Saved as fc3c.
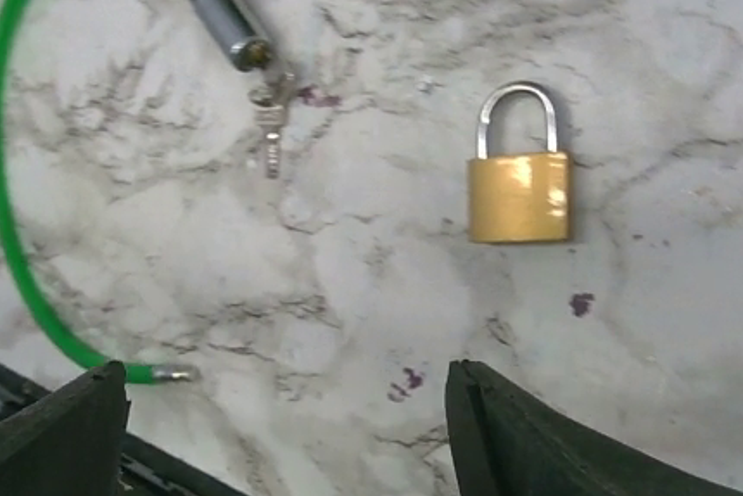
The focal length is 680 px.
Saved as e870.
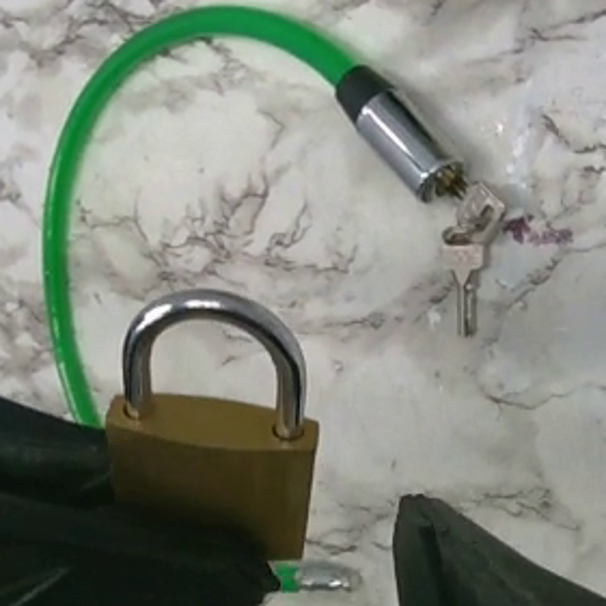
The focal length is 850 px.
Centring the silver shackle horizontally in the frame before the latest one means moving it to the left.
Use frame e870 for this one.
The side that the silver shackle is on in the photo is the left.
